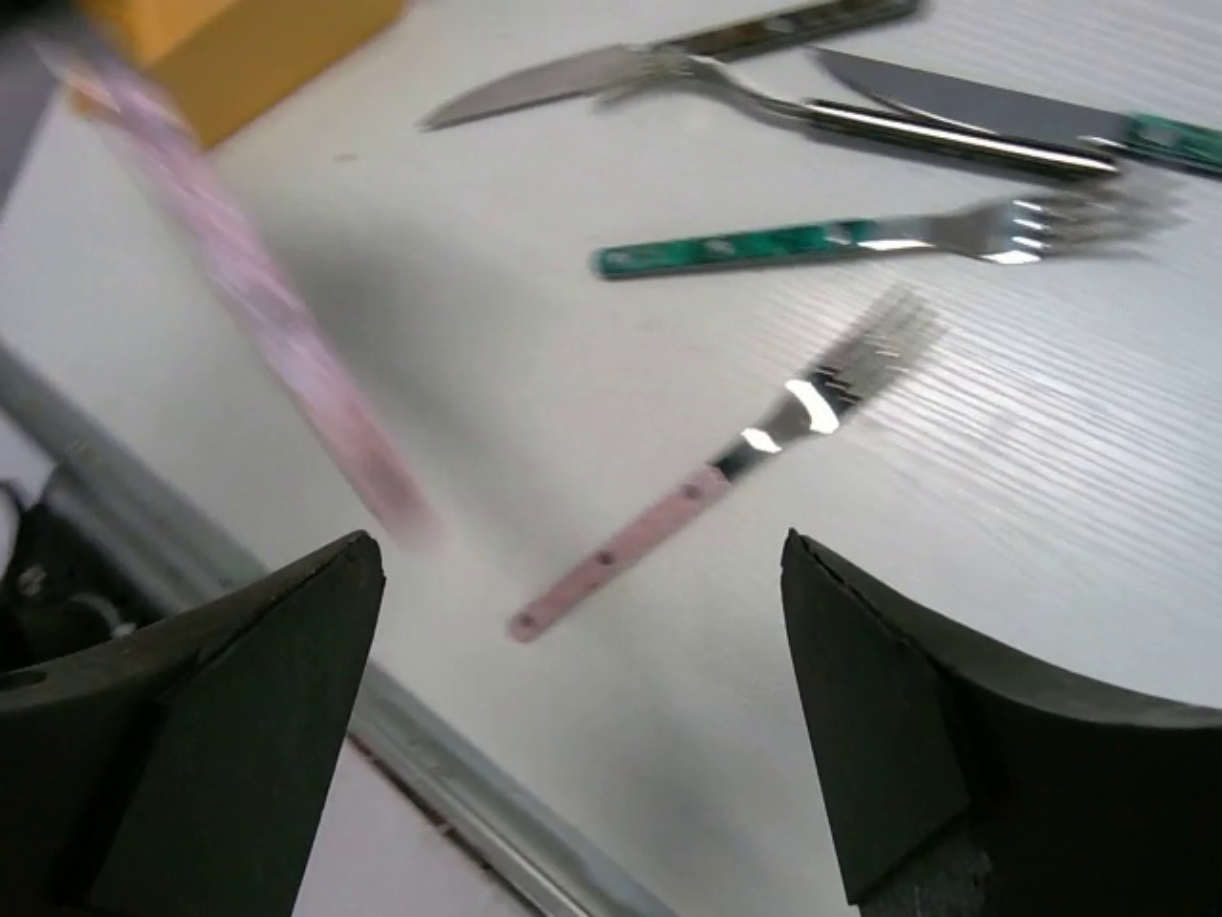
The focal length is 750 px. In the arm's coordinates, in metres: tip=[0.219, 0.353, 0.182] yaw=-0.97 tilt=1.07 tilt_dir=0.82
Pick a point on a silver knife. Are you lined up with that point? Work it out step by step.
Silver knife: at (617, 65)
Spot straight below the gripper: (745, 566)
Error right in the picture ≈ -0.053 m
Error up in the picture ≈ 0.227 m
Picture right, in the arm's axes = (cos(yaw), sin(yaw)) = (cos(-0.97), sin(-0.97)) = (0.565, -0.825)
Picture up, in the arm's axes = (-sin(yaw), cos(yaw)) = (0.825, 0.565)
Move = error right × picture right + error up × picture up = -0.053 × (0.565, -0.825) + 0.227 × (0.825, 0.565) = (0.157, 0.172) m
Target = tip + move = (0.219, 0.353) + (0.157, 0.172) = (0.376, 0.525) m
Distance to move = √(0.157² + 0.172²) = 0.233 m
Lined up (within 0.02 m)? 0.233 ≥ 0.02, so no
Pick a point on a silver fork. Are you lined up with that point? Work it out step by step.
Silver fork: at (898, 333)
Spot straight below the gripper: (745, 566)
Error right in the picture ≈ 0.062 m
Error up in the picture ≈ 0.090 m
Picture right, in the arm's axes = (cos(yaw), sin(yaw)) = (cos(-0.97), sin(-0.97)) = (0.565, -0.825)
Picture up, in the arm's axes = (-sin(yaw), cos(yaw)) = (0.825, 0.565)
Move = error right × picture right + error up × picture up = 0.062 × (0.565, -0.825) + 0.090 × (0.825, 0.565) = (0.109, 0.000) m
Target = tip + move = (0.219, 0.353) + (0.109, 0.000) = (0.328, 0.353) m
Distance to move = √(0.109² + 0.000²) = 0.109 m
Lined up (within 0.02 m)? 0.109 ≥ 0.02, so no
